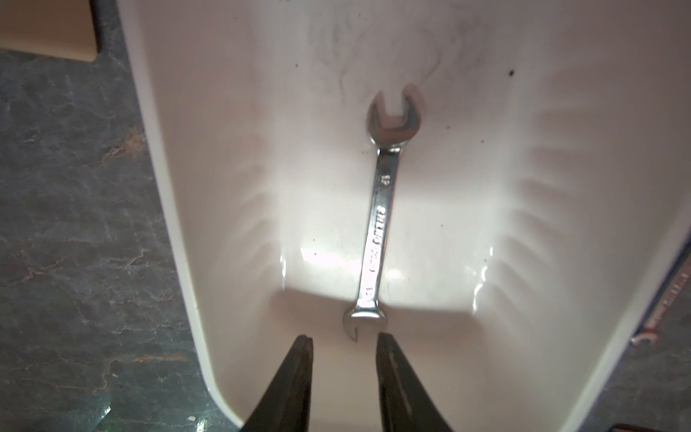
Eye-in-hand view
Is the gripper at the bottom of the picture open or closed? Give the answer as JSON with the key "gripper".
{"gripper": "open"}

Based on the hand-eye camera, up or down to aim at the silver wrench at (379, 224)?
up

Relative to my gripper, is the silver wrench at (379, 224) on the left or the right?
right

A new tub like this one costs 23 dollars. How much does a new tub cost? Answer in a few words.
23 dollars

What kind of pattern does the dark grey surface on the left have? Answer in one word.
Marbled

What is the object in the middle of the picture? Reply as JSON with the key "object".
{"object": "wrench"}

